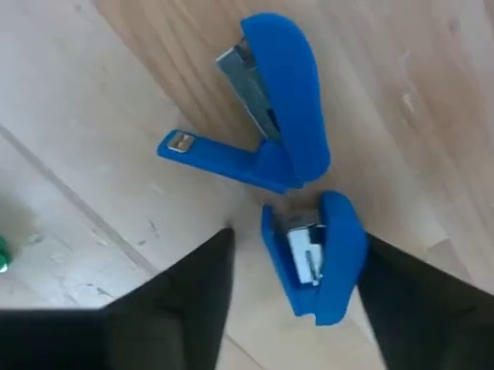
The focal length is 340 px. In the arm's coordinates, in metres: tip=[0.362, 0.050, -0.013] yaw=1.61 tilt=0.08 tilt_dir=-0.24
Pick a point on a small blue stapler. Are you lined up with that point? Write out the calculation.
Small blue stapler: pixel (314, 258)
Where the gripper would land: (295, 243)
Error right in the picture ≈ 0.004 m
Error up in the picture ≈ 0.006 m (measured parallel to the ground, though from here the point appears below the landing spot)
Picture right, in the arm's axes = (cos(yaw), sin(yaw)) = (cos(1.61), sin(1.61)) = (-0.039, 0.999)
Picture up, in the arm's axes = (-sin(yaw), cos(yaw)) = (-0.999, -0.039)
Move = error right · picture right + error up · picture up = 0.004 · (-0.039, 0.999) + 0.006 · (-0.999, -0.039) = (-0.006, 0.004) m
Goal = tip + move = (0.362, 0.050) + (-0.006, 0.004) = (0.356, 0.054) m
Distance to move = √((-0.006)² + 0.004²) = 0.007 m
Lined up (within 0.02 m)? 0.007 < 0.02, so yes
